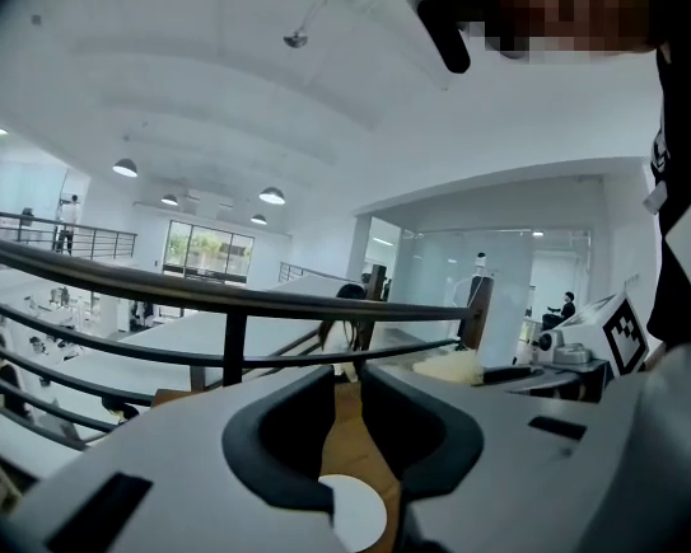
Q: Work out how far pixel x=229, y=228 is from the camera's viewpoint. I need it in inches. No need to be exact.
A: 209 in or so.
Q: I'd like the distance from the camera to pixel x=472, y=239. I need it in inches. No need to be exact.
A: Roughly 131 in.
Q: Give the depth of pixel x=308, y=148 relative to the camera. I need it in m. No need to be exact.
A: Roughly 3.61 m from the viewpoint.
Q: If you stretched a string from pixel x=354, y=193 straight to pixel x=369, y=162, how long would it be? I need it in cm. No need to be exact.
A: approx 67 cm
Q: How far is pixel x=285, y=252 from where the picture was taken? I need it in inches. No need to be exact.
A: About 215 in.
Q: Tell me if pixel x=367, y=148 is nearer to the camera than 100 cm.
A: no
